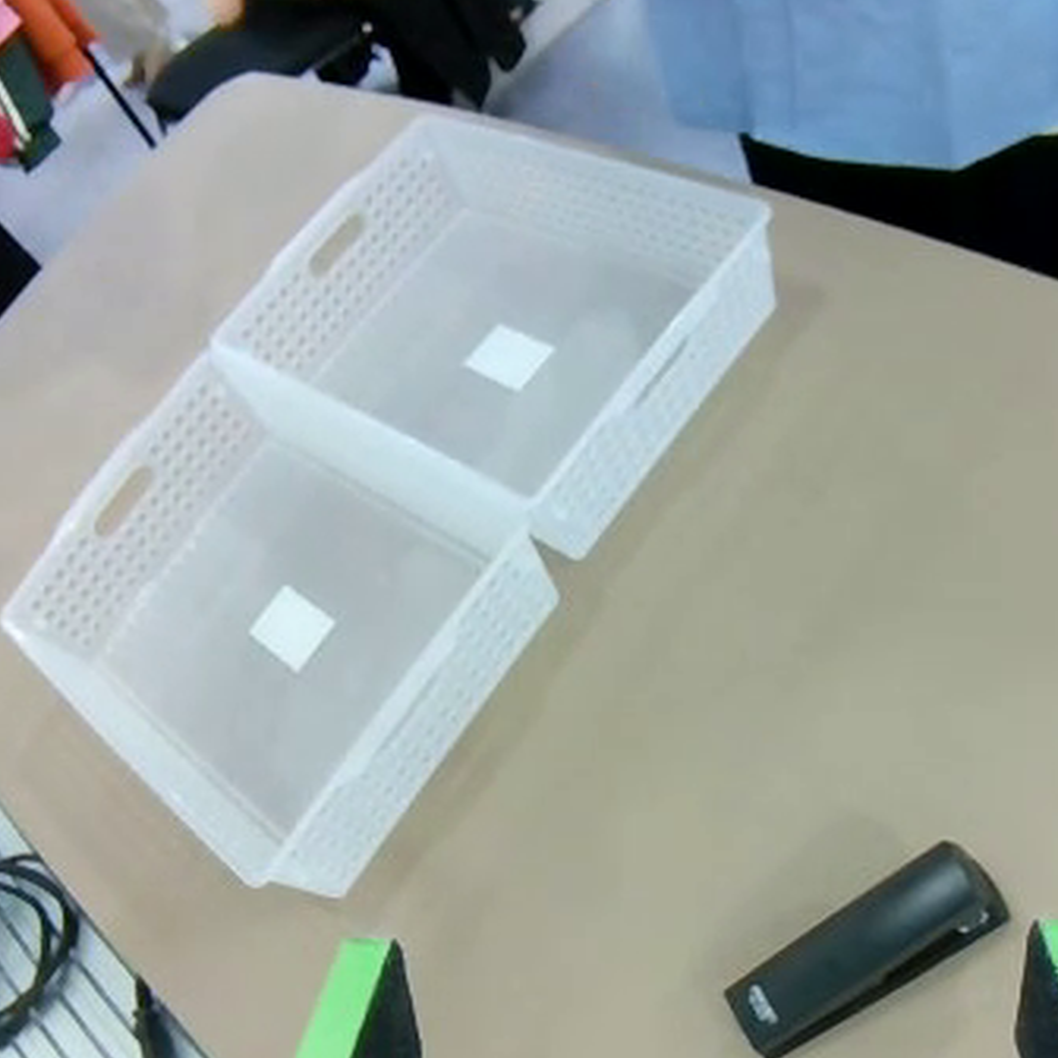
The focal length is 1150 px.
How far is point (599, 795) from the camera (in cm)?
53.8
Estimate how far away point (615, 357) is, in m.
0.653
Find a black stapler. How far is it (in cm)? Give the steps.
Pixel: (864, 952)
Opposite edges: (743, 1029), (987, 873)
Apparent span = √((987 − 743)² + (1029 − 873)²) = 290 px
Real span ≈ 11.4 cm
Distance = focal length × real span ÷ apparent span = 1150 × 11.4 ÷ 290 = 45.2 cm
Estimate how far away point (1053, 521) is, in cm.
53.9
